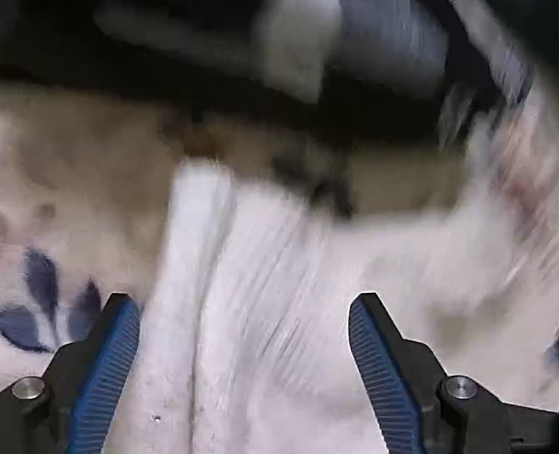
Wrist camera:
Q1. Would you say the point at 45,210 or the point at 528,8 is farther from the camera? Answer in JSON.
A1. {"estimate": "point at 528,8"}

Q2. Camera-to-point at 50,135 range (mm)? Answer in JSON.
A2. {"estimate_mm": 165}

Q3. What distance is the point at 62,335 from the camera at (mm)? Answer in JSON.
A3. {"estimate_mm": 154}

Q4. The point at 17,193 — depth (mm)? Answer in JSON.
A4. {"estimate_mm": 155}

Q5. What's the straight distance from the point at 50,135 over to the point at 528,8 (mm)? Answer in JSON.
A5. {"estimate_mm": 457}

